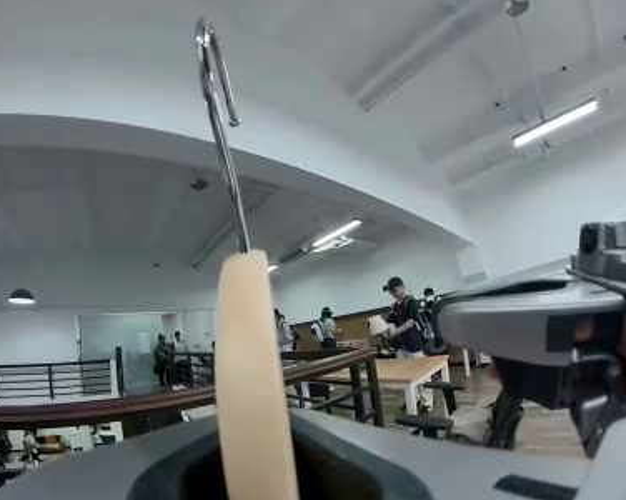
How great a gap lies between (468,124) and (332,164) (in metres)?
2.966

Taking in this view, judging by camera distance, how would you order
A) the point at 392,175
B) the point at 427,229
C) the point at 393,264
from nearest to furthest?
the point at 392,175, the point at 427,229, the point at 393,264

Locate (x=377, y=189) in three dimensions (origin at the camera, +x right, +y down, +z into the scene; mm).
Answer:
(576, -545, 2291)

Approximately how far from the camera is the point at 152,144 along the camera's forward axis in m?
1.088

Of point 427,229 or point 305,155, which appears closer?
point 305,155

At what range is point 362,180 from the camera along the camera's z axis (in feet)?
7.076

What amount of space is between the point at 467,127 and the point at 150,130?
4207 millimetres

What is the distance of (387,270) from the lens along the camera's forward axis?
5693 millimetres

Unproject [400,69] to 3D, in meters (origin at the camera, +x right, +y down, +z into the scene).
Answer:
(0.996, -1.952, 2.498)

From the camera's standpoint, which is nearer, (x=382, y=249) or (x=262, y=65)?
(x=262, y=65)

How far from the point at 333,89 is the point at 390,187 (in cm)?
121.8

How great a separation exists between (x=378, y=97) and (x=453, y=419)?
3003mm

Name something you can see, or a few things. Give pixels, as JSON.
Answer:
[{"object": "metal hook", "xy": [218, 112]}]

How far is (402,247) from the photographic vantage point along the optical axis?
18.253 feet

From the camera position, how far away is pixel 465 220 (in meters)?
4.410

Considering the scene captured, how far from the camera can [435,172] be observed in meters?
4.009

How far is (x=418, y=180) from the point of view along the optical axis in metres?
3.265

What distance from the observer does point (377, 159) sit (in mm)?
2580
